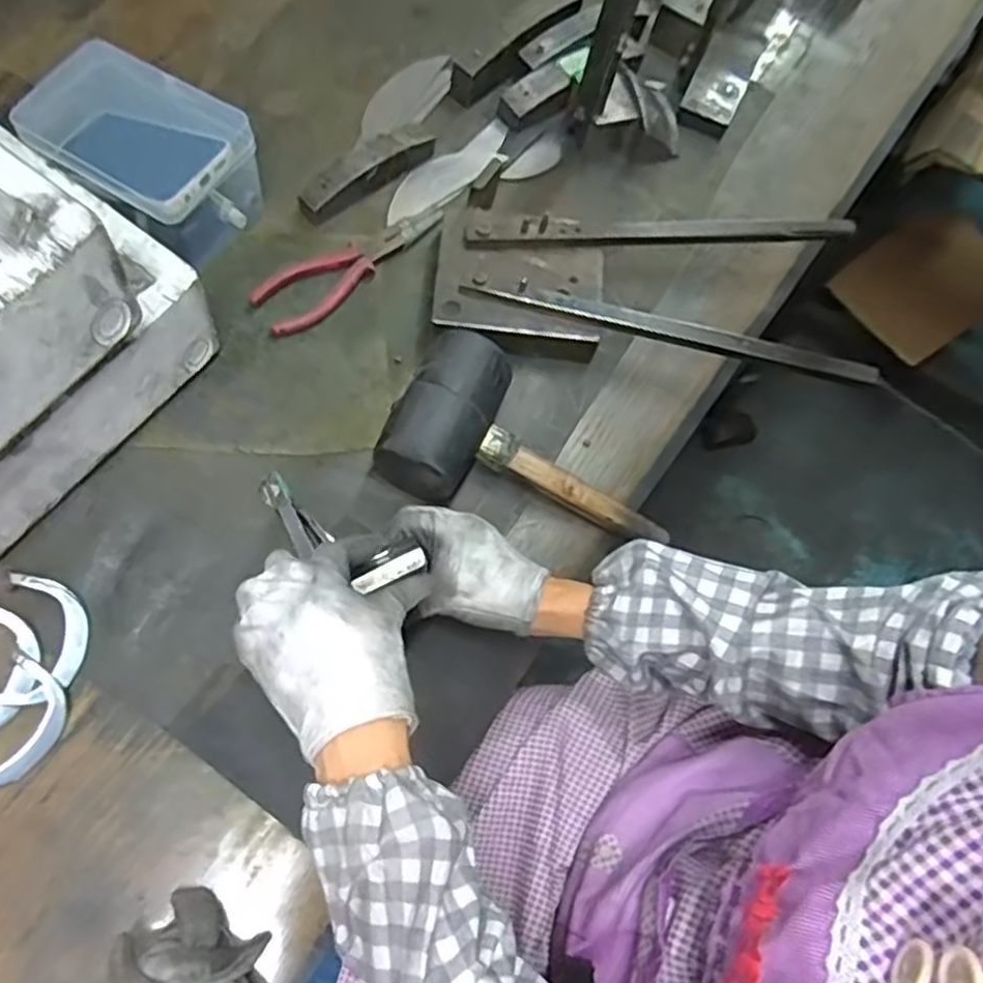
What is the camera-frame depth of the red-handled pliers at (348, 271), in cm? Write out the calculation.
Edge pixels: (252, 308), (445, 211)
Actual span parallel to the image plane ≈ 18.5 cm
Span in pixels = √((445 - 252)² + (308 - 211)²) = 216 px
Focal length ≈ 710 px
Depth = focal length × actual span / span in pixels = 710 × 18.5 / 216 = 60.8 cm
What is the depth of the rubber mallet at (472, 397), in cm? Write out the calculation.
Edge pixels: (444, 332), (630, 539)
Actual span parallel to the image plane ≈ 20.9 cm
Span in pixels = √((630 - 444)² + (539 - 332)²) = 278 px
Depth = focal length × actual span / span in pixels = 710 × 20.9 / 278 = 53.4 cm
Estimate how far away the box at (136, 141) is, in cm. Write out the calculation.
Edge pixels: (50, 70), (254, 220)
Actual span parallel to the image plane ≈ 21.2 cm
Span in pixels = √((254 - 50)² + (220 - 70)²) = 253 px
Depth = focal length × actual span / span in pixels = 710 × 21.2 / 253 = 59.5 cm
